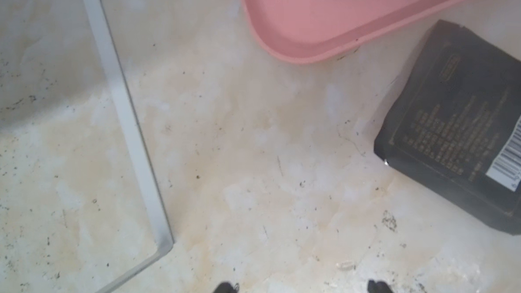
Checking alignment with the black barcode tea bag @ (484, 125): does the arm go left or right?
Right, that's it.

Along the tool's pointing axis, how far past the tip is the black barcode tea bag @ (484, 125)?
It's 72 mm.

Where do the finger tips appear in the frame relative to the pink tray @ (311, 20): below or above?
The finger tips appear below the pink tray @ (311, 20) in the frame.

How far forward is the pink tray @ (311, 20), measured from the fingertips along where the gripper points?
I'd say 112 mm.

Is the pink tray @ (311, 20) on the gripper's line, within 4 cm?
No

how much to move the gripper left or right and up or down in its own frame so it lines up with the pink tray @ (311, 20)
It's 3 mm right and 59 mm up.

